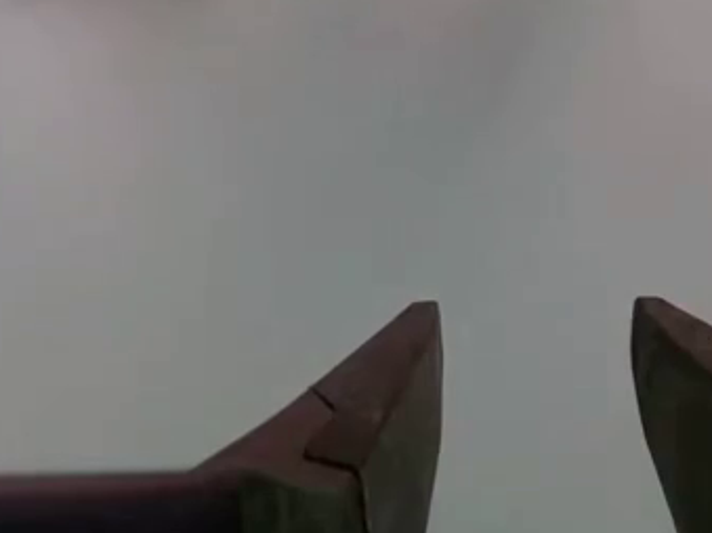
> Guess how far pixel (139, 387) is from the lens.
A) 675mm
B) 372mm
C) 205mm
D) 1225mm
C) 205mm
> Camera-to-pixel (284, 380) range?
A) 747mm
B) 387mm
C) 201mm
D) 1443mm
C) 201mm
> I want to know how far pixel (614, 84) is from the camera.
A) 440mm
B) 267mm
B) 267mm
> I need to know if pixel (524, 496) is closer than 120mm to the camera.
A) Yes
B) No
B) No
